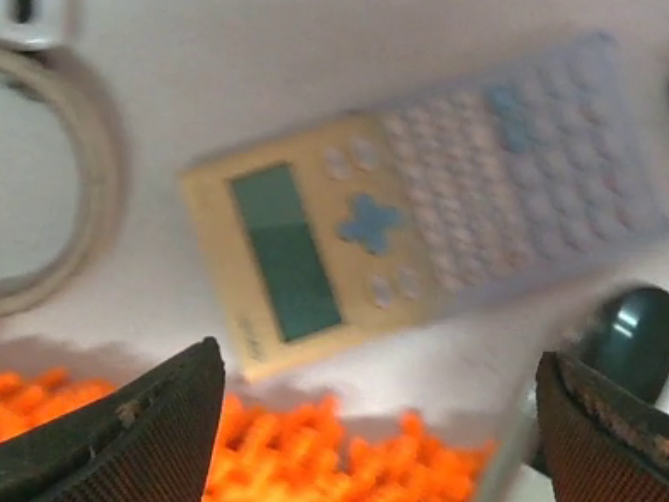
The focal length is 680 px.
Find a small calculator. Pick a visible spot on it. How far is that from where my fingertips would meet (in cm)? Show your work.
Where the fingertips would meet: at (380, 362), depth ≈ 14.9 cm
Small calculator: at (482, 190), depth ≈ 23.4 cm
Ahead = object depth - fingertip depth = 23.4 - 14.9 = 8.5 cm
Right of the fingertips ≈ 3.4 cm
Down from the fingertips ≈ -5.0 cm
Distance = sqrt(ahead^2 + right^2 + down^2) = sqrt(8.5^2 + 3.4^2 + (-5.0)^2) = 10.4 cm
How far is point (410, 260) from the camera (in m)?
0.233
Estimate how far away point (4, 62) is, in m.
0.225
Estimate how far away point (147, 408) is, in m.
0.108
